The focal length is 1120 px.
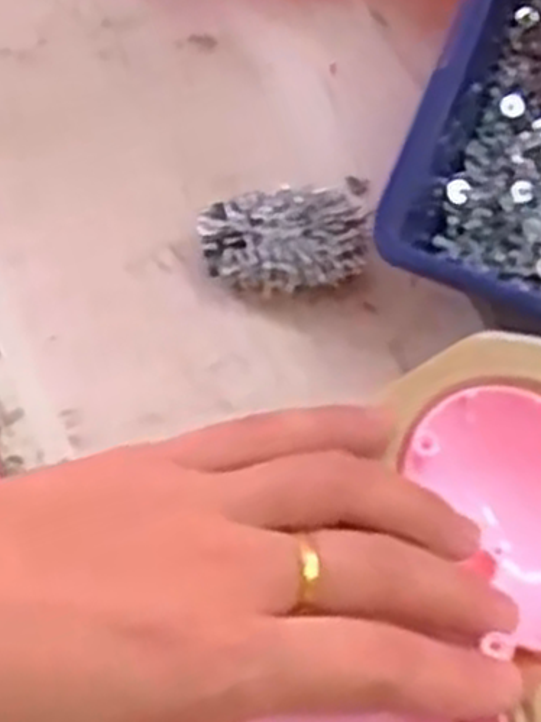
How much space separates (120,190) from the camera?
40.2 centimetres

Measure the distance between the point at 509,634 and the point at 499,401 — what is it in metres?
0.062

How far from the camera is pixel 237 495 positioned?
0.285 meters

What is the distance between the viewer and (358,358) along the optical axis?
15.04 inches

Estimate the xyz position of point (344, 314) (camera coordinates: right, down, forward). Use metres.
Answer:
(0.026, -0.016, 0.388)

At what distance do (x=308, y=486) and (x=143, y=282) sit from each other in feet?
0.430

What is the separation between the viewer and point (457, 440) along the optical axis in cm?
32.7

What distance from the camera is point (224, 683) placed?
0.852ft

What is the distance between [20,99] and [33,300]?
84mm

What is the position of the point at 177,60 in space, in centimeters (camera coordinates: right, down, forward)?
(-3.6, -11.6, 42.1)

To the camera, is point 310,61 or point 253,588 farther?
point 310,61

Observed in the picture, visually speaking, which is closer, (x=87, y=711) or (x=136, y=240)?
(x=87, y=711)

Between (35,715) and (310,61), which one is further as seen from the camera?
(310,61)

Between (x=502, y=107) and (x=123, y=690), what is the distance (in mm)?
234

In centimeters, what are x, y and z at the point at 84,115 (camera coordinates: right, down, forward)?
(-7.0, -9.2, 41.6)

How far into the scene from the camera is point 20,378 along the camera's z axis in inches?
15.08

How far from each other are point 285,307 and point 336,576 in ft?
0.422

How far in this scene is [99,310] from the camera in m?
0.389

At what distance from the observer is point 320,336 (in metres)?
0.386

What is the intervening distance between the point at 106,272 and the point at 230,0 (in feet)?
0.412

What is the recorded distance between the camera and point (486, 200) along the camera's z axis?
0.377m
